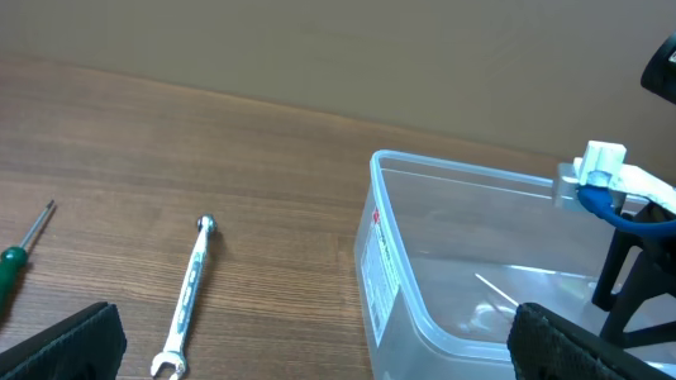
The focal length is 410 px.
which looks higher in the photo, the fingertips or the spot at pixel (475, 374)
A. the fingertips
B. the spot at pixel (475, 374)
A
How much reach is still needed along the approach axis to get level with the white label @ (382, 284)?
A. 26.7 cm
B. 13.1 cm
B
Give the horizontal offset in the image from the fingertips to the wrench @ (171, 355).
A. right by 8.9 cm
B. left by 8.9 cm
B
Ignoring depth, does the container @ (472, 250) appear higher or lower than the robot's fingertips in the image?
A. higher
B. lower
A
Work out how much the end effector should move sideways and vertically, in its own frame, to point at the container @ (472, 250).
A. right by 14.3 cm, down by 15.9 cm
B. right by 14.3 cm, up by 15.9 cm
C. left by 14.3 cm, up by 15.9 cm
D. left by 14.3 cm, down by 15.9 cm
A
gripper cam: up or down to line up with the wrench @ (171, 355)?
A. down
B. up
A
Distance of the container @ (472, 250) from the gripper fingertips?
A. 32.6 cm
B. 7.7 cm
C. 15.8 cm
A
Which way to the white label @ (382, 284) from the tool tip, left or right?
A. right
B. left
A
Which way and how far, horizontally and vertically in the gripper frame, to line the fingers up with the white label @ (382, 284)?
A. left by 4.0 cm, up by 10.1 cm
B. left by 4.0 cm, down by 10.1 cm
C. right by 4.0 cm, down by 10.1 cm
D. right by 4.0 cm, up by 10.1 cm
C
